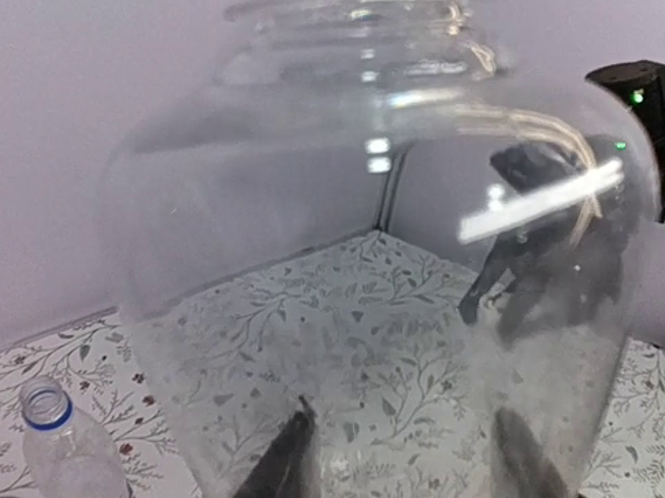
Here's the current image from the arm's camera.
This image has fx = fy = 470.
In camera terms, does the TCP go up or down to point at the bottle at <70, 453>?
down
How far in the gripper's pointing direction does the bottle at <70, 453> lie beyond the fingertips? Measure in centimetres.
~4.0 cm
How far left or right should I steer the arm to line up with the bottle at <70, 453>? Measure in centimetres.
18.1 cm left
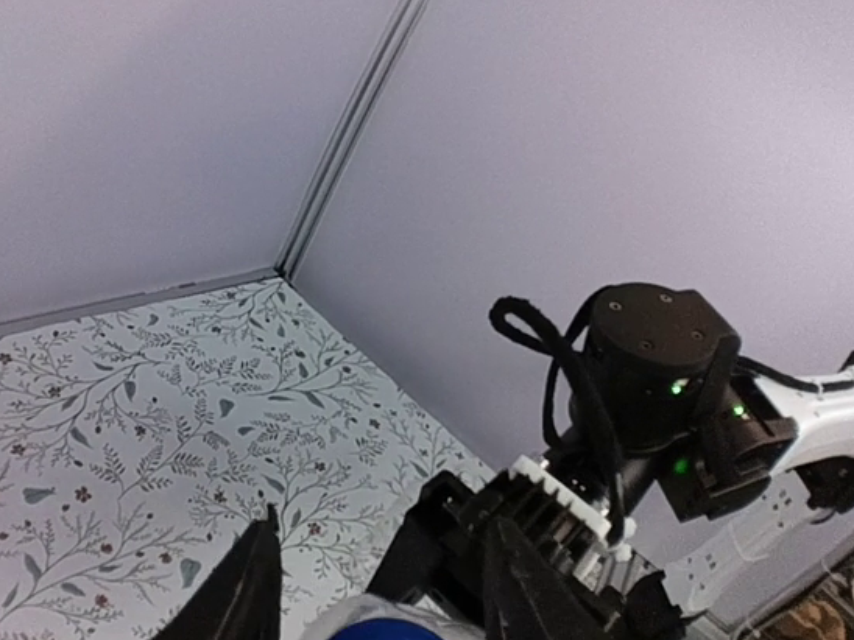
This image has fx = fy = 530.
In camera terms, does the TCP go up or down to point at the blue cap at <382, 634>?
down
